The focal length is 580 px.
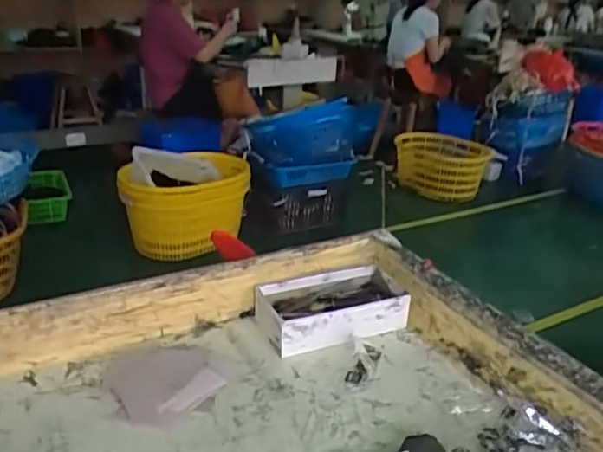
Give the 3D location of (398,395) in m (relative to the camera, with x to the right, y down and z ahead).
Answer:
(0.110, 0.191, 0.650)

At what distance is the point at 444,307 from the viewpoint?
2.426 feet

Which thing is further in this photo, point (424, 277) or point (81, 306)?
point (424, 277)

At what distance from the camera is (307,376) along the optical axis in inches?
26.69

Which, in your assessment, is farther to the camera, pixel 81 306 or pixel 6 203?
pixel 6 203

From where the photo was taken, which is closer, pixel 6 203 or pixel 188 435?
pixel 188 435

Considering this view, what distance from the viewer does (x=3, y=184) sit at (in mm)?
2246

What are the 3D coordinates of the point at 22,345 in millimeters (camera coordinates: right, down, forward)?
(-314, 135, 651)

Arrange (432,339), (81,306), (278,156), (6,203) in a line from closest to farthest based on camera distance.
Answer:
(81,306) → (432,339) → (6,203) → (278,156)

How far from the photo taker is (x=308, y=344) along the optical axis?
0.715 meters

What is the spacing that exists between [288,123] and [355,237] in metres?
1.944

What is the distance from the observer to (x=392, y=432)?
0.600 metres

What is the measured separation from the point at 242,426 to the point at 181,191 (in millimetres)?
1900

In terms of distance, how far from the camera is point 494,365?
2.235 ft

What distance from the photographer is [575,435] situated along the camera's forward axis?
0.583 m

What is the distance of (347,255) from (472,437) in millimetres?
326

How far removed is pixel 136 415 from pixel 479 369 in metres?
0.398

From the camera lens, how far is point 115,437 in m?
0.580

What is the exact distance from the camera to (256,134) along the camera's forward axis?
115.41 inches

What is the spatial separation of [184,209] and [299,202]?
0.632 meters

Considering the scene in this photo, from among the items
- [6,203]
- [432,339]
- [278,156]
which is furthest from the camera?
[278,156]

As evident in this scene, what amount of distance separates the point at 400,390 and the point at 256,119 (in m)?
2.384

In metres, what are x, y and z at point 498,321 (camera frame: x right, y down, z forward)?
(0.229, 0.111, 0.669)
